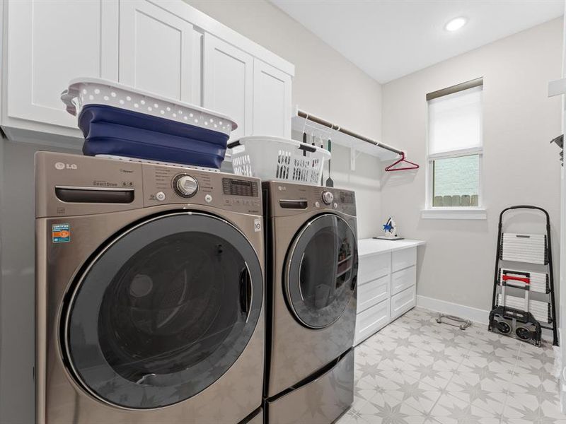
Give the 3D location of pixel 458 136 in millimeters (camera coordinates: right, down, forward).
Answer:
(1974, -848, 2920)

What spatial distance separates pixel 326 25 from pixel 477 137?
1.96 m

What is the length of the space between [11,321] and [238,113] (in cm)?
142

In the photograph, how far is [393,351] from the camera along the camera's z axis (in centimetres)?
208

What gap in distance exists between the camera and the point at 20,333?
1164mm

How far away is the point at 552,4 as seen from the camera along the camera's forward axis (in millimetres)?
2130

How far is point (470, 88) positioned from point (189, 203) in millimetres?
3344

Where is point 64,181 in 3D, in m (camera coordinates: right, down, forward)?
(-0.51, -0.07, 0.64)

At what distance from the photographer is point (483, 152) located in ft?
8.82

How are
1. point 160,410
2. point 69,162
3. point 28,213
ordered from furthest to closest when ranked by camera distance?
point 28,213 > point 160,410 > point 69,162

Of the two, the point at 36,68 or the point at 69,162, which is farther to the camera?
the point at 36,68

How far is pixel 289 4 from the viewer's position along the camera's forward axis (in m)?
2.22

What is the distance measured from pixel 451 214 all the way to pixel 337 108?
1.69 m

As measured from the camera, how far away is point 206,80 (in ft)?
4.60

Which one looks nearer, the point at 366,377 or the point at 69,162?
the point at 69,162

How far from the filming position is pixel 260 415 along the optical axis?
105 centimetres

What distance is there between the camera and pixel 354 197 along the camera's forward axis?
1.46 meters

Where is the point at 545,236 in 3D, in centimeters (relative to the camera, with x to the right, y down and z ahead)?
(234, 22, 229)

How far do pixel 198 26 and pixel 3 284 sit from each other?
146 cm

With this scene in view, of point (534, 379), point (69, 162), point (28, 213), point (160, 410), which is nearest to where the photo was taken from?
point (69, 162)

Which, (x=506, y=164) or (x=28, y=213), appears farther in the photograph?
(x=506, y=164)

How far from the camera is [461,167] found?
114 inches

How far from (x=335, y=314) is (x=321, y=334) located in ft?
0.43
